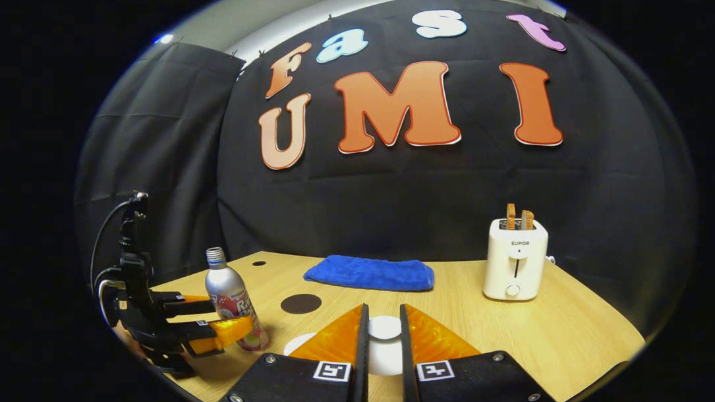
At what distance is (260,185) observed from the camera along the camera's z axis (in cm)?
85.8

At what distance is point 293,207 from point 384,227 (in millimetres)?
361

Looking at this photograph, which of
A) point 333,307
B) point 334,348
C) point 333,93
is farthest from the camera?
point 333,93

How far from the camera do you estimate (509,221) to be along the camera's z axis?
1.153ft

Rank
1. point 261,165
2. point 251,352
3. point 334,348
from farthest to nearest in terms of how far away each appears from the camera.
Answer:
point 261,165, point 251,352, point 334,348

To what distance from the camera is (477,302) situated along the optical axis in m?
0.32

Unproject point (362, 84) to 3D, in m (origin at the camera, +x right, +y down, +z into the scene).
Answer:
(0.005, -0.446, 0.606)

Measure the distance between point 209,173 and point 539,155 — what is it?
1.41 m

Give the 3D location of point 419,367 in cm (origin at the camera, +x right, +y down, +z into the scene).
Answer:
(2.4, 8.0, 5.9)

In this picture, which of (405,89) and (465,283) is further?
(405,89)

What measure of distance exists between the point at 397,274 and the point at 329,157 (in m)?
0.46

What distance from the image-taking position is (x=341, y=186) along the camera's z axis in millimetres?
674

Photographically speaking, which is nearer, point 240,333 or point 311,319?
point 240,333

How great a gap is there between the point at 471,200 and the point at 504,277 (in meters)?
0.27

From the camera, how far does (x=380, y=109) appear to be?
0.58 m

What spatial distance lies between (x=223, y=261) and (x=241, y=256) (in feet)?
3.00

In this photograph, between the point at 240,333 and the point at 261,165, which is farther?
the point at 261,165

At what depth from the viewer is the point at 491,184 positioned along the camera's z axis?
0.46 metres

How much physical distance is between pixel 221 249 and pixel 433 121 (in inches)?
22.59

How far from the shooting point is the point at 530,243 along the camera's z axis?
26.2cm

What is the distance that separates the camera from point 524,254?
26.6 cm

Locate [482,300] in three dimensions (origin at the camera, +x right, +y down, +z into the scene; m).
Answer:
(0.247, 0.228, 0.325)

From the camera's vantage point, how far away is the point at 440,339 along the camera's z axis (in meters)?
0.08
